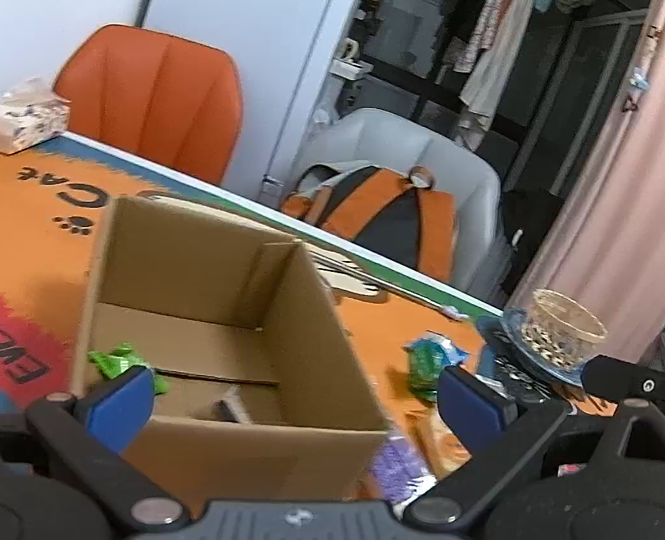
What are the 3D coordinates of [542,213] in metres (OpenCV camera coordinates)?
(0.880, -0.228, 1.849)

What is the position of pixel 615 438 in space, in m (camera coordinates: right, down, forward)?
(0.054, 0.032, 0.075)

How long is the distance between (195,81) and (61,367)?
971 millimetres

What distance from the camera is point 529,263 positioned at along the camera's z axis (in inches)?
73.07

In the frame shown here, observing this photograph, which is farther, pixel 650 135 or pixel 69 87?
pixel 650 135

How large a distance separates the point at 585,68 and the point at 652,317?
170.3 cm

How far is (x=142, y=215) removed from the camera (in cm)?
33.4

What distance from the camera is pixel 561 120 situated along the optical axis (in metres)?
2.79

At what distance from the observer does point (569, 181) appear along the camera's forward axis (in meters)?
2.43

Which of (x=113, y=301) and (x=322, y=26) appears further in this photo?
(x=322, y=26)

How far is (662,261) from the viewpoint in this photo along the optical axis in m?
1.69

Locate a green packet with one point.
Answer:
(119, 361)

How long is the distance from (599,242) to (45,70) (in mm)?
1910

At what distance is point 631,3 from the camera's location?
2.45 metres

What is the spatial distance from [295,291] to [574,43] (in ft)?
11.21

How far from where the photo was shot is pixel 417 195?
3.238 feet

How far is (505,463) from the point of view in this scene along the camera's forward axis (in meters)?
0.07

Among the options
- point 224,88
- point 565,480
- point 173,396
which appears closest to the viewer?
point 565,480
